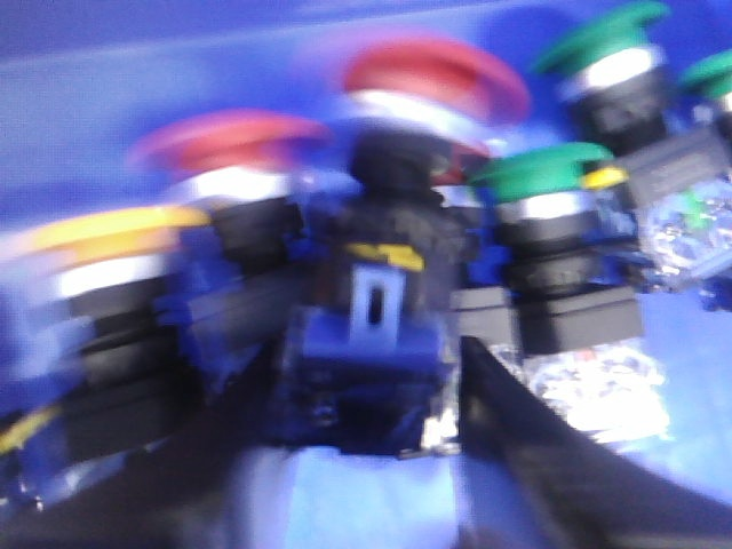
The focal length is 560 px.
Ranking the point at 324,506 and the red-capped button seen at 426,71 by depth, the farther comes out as the point at 324,506.
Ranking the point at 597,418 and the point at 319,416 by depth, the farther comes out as the point at 597,418.
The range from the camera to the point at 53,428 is 10.5 cm.
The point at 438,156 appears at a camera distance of 11.4 cm.
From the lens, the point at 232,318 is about 11.1 cm away.
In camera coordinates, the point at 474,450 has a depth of 9.6 cm.
